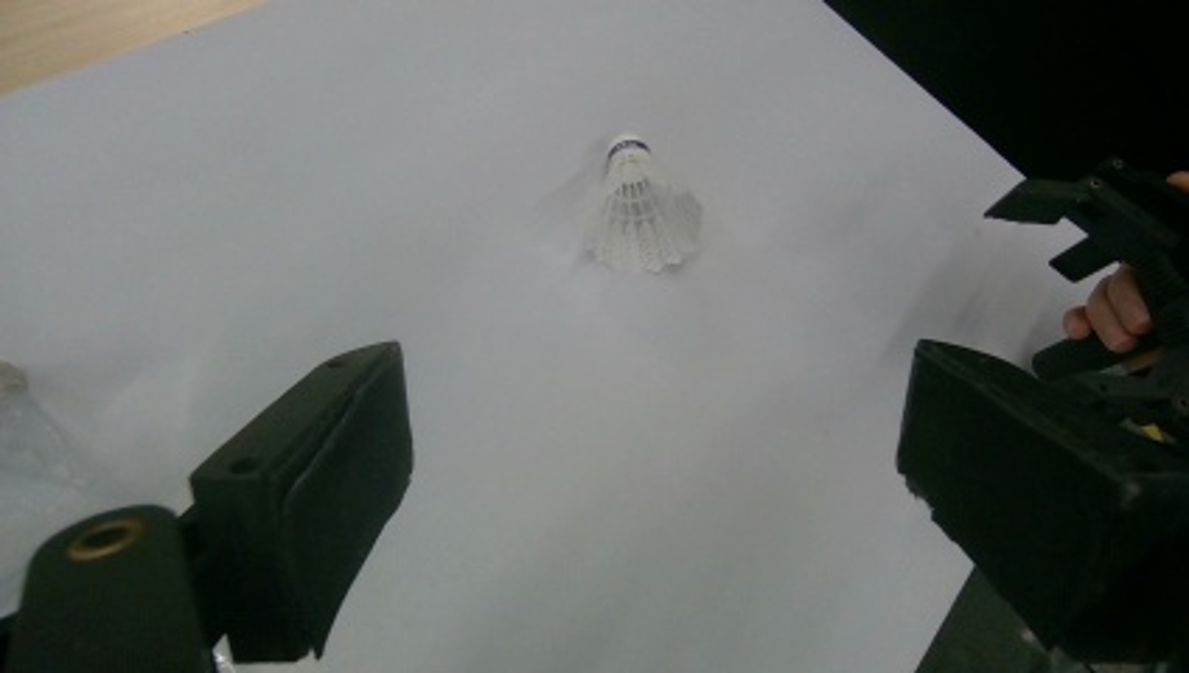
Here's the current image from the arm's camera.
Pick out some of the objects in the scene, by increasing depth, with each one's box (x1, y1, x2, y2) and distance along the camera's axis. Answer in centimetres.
clear plastic bag: [0, 362, 115, 617], 23.4 cm
white shuttlecock: [586, 135, 701, 272], 35.0 cm

